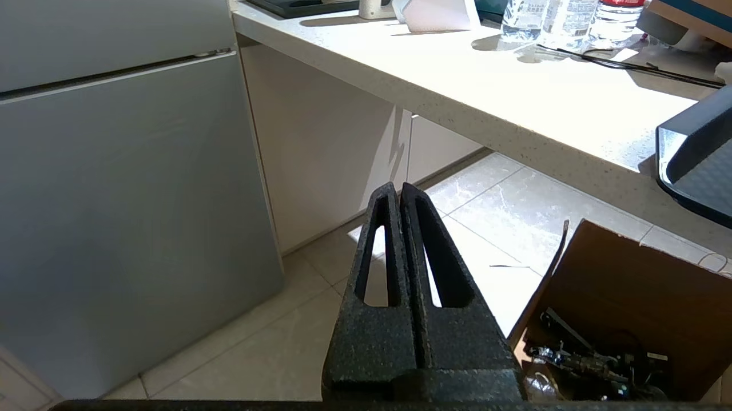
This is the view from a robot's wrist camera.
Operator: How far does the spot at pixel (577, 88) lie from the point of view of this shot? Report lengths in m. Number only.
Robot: 0.477
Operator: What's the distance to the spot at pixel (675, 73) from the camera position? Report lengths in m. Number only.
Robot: 0.512
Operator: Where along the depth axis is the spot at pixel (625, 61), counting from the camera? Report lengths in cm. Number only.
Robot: 55.7
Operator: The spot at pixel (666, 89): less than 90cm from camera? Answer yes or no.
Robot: yes
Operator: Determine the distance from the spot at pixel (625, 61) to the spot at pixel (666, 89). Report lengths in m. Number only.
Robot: 0.113
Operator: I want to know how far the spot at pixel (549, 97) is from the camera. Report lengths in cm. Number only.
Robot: 45.4
